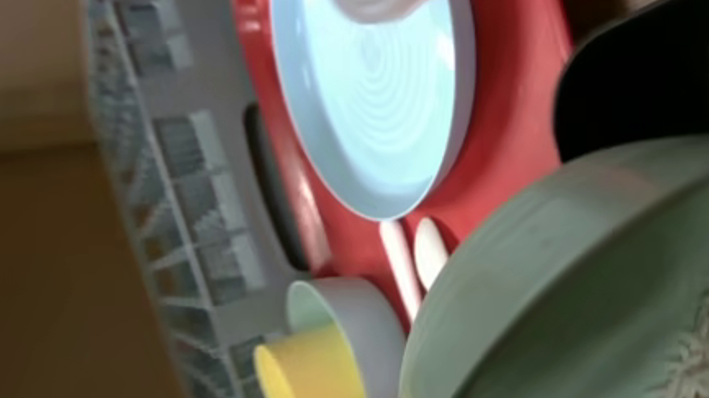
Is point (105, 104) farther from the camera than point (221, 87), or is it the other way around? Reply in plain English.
Between point (105, 104) and point (221, 87), the one lying at greater depth is point (105, 104).
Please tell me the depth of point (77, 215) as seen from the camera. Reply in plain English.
The camera is separated from point (77, 215) by 903 millimeters.
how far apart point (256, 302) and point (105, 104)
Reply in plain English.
The distance of point (256, 302) from point (105, 104) is about 441 millimeters.
